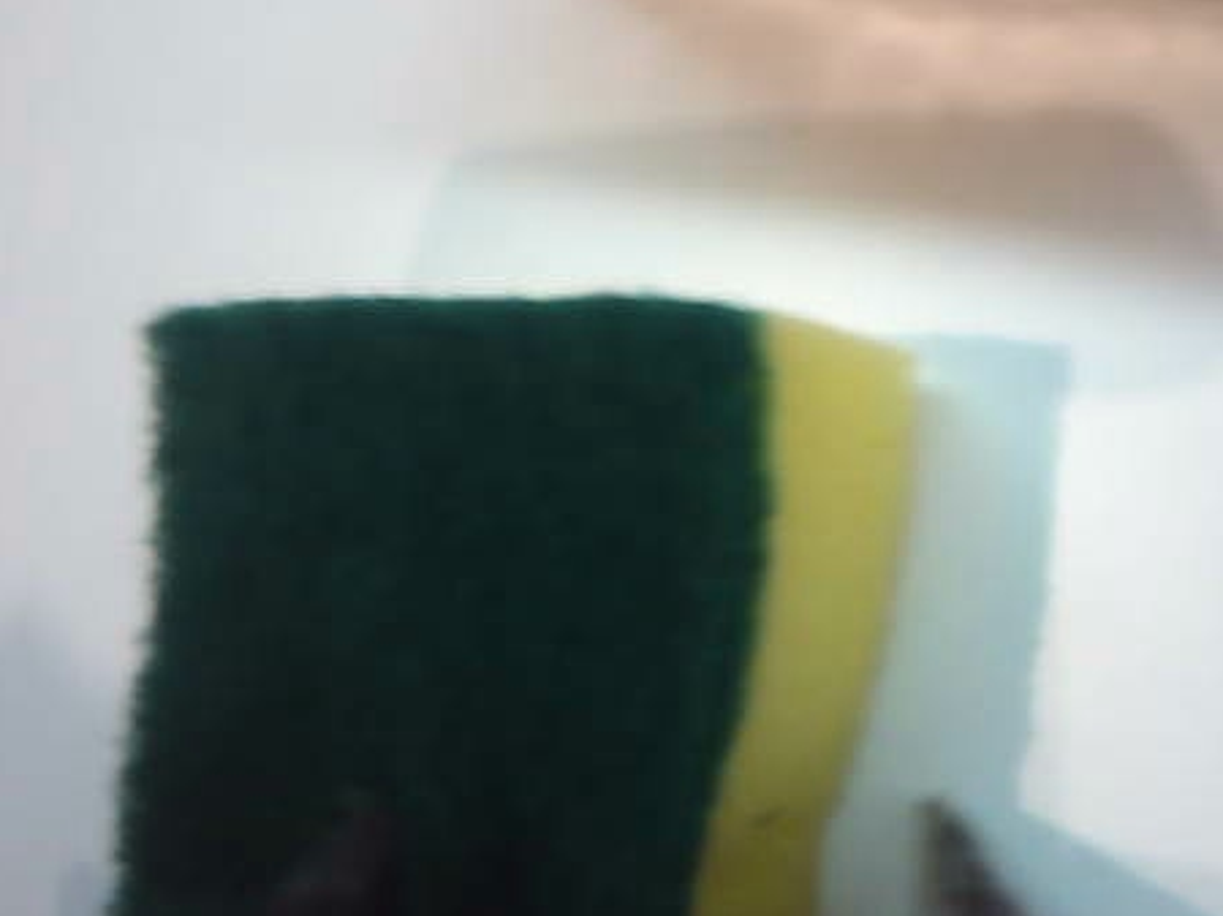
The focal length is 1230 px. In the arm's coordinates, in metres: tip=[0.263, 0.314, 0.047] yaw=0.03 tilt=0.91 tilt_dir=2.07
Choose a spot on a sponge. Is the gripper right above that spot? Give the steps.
Sponge: at (482, 640)
Spot straight below the gripper: (666, 816)
Offset right in the image ≈ -0.011 m
Offset up in the image ≈ 0.013 m
Image right, in the arm's axes = (cos(yaw), sin(yaw)) = (cos(0.03), sin(0.03)) = (1.000, 0.030)
Image up, in the arm's axes = (-sin(yaw), cos(yaw)) = (-0.030, 1.000)
Move = offset right × image right + offset up × image up = -0.011 × (1.000, 0.030) + 0.013 × (-0.030, 1.000) = (-0.011, 0.013) m
Target = tip + move = (0.263, 0.314) + (-0.011, 0.013) = (0.252, 0.327) m
Distance to move = √((-0.011)² + 0.013²) = 0.017 m
Lined up (within 0.02 m)? 0.017 < 0.02, so yes
